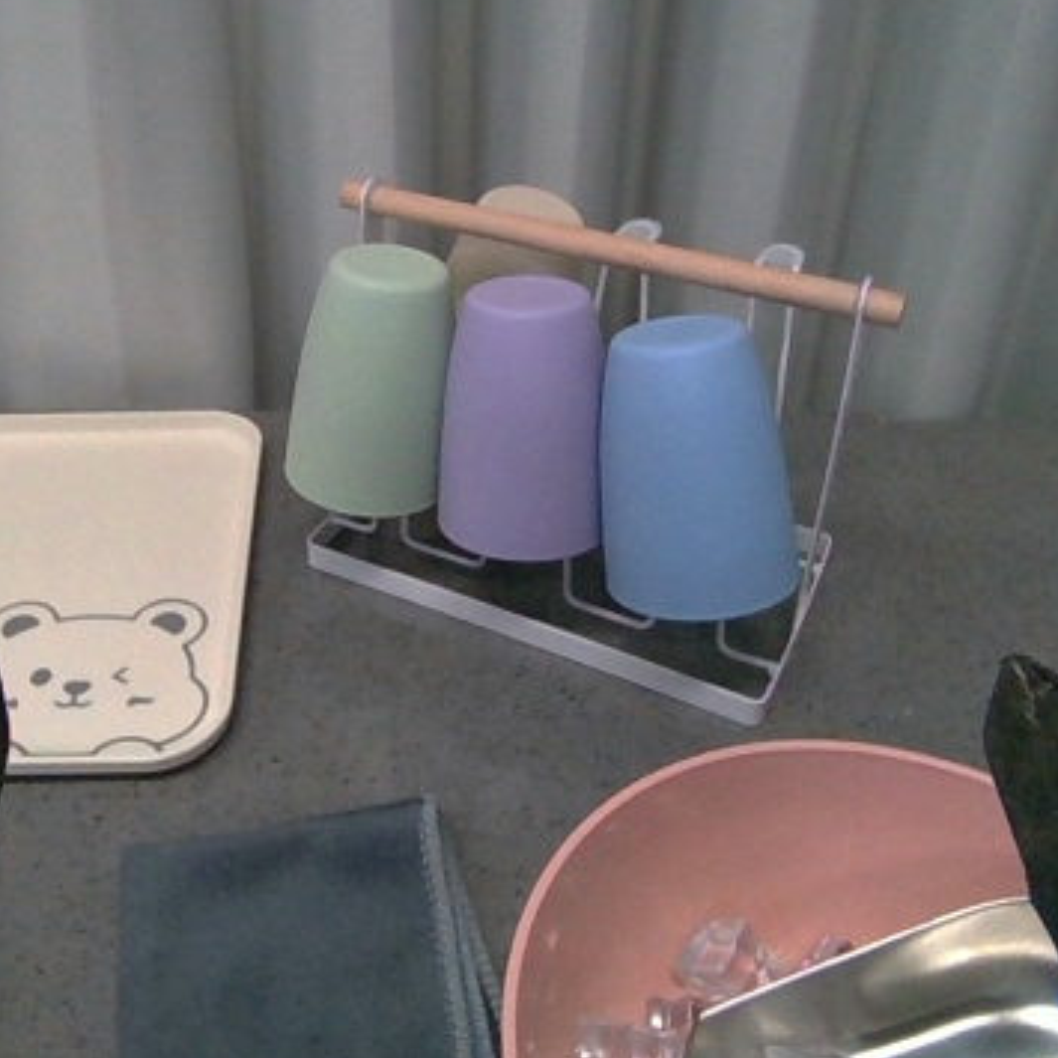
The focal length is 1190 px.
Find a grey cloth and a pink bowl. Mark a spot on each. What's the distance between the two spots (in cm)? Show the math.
Grey cloth: at (308, 973), depth ≈ 39.5 cm
Pink bowl: at (853, 838), depth ≈ 36.6 cm
Difference in the image plane ≈ 17.9 cm
Depth difference = 39.5 − 36.6 = 2.9 cm
Straight-line distance = √(difference in the image plane² + depth difference²) = √(17.9² + 2.9²) = 18.1 cm
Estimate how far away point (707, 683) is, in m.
0.508
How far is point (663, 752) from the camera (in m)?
0.489
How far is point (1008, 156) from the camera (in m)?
0.658
